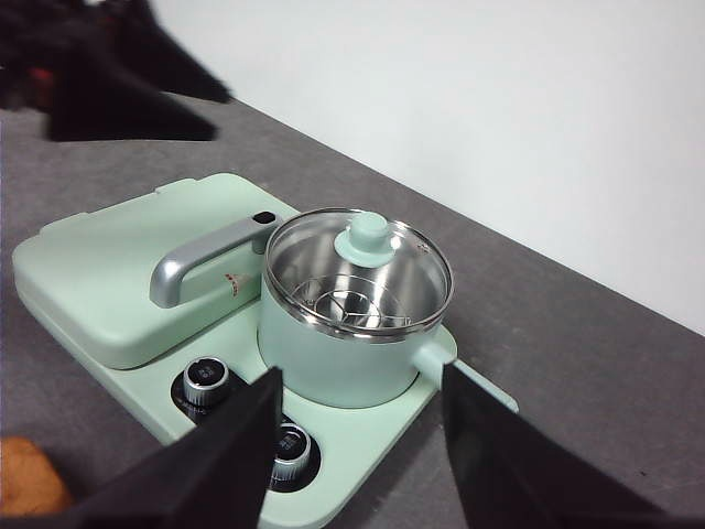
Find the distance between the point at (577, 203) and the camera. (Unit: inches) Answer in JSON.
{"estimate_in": 27.6}
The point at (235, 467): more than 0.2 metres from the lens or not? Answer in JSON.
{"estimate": false}
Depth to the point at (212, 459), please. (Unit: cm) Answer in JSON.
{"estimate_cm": 8.0}
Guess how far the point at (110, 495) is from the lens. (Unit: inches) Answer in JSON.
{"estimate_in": 2.8}
